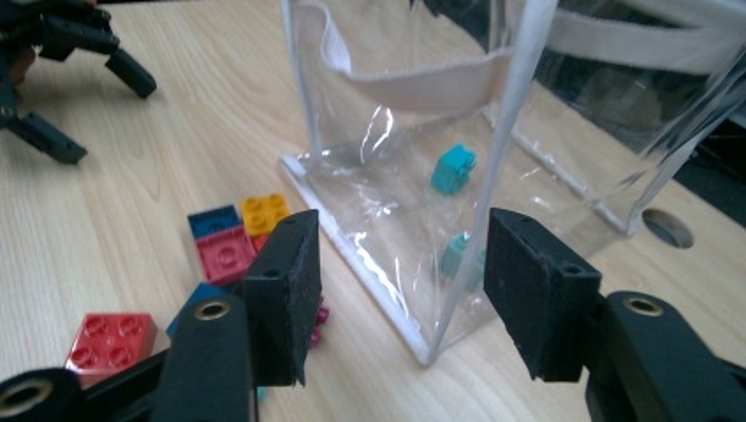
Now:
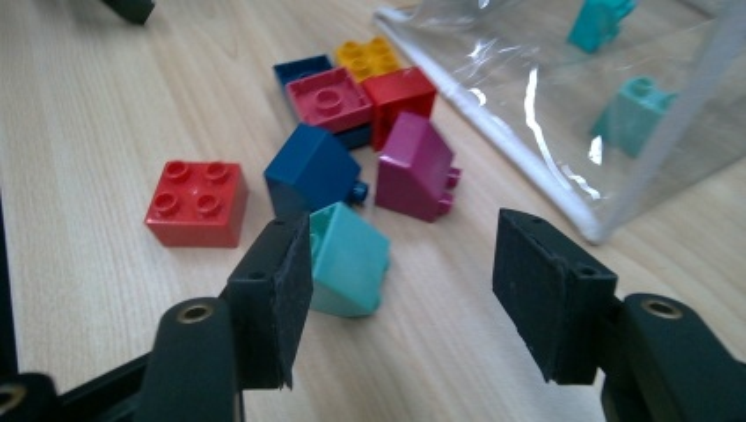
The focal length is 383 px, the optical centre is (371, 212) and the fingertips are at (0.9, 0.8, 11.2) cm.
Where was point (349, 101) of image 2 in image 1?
[245, 255]
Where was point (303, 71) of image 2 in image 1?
[212, 219]
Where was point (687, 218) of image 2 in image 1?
[496, 341]
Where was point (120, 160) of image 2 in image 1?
[43, 303]
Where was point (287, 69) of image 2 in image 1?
[199, 218]
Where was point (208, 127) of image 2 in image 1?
[127, 268]
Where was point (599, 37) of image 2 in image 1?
[451, 184]
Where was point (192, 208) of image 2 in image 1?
[105, 359]
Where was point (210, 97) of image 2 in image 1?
[131, 238]
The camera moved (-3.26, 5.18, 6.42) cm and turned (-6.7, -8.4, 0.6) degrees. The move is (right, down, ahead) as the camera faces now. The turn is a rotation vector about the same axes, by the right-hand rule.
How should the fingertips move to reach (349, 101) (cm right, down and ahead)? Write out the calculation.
Match in image 1: (245, 255)
Lens distortion: small
With the camera's turn undone = (245, 255) rotated by (6.7, 8.4, -0.6) degrees = (306, 210)
Shift in y = 210 - 101 = 109 px
Pixels from centre = 210 - 212 = -2 px
Depth = (focal length * move down - pixels from centre * move ahead) / shift = (383 * 5.18 - (-2) * 6.42) / 109 = (1983.94 - (-12.84)) / 109 = 1996.78 / 109 = 18.3 cm
Right of the camera = (x - centre x) * depth / focal length = (349 - 371) * 18.3 / 383 = -1.1 cm
Down from the camera = (y - centre y) * depth / focal length = (101 - 212) * 18.3 / 383 = -5.3 cm
From the fingertips = (right, down, depth) - fingertips = (-1.1, -5.3, 18.3) - (0.9, 0.8, 11.2) = (-2.0, -6.1, 7.1) cm
Between the fingers? no
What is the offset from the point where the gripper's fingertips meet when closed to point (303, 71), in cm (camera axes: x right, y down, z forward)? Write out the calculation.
Match in image 1: (212, 219)
Lens distortion: small
With the camera's turn undone = (212, 219) rotated by (6.7, 8.4, -0.6) degrees = (274, 176)
Shift in y = 176 - 71 = 105 px
Pixels from centre = 176 - 212 = -36 px
Depth = (focal length * move down - pixels from centre * move ahead) / shift = (383 * 5.18 - (-36) * 6.42) / 105 = (1983.94 - (-231.12)) / 105 = 2215.06 / 105 = 21.1 cm
Right of the camera = (x - centre x) * depth / focal length = (303 - 371) * 21.1 / 383 = -3.7 cm
Down from the camera = (y - centre y) * depth / focal length = (71 - 212) * 21.1 / 383 = -7.8 cm
From the fingertips = (right, down, depth) - fingertips = (-3.7, -7.8, 21.1) - (0.9, 0.8, 11.2) = (-4.6, -8.6, 9.9) cm
Between the fingers? no
